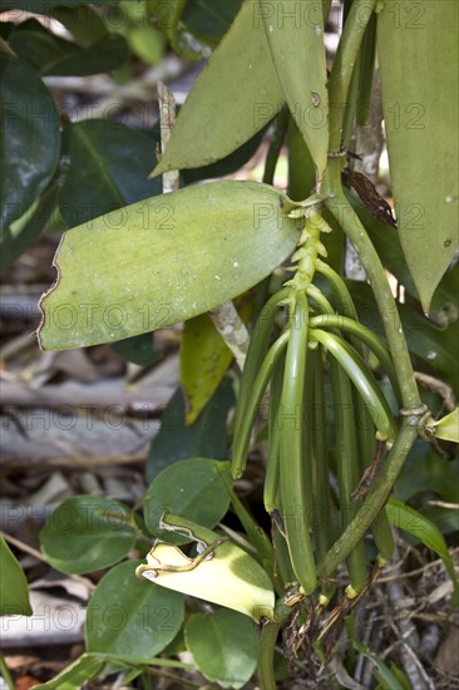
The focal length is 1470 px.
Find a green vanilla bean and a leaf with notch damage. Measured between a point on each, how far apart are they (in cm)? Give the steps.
Green vanilla bean: pixel (295, 452), depth: about 79.4 cm
Leaf with notch damage: pixel (163, 261), depth: about 80.4 cm
Gap in the image plane: about 12.6 cm
Depth gap = 80.4 - 79.4 = 1.0 cm
Distance = sqrt(gap in the image plane^2 + depth gap^2) = sqrt(12.6^2 + 1.0^2) = 12.6 cm
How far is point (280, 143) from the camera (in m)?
1.050
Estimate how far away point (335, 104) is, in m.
0.811
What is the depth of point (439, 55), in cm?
79.7
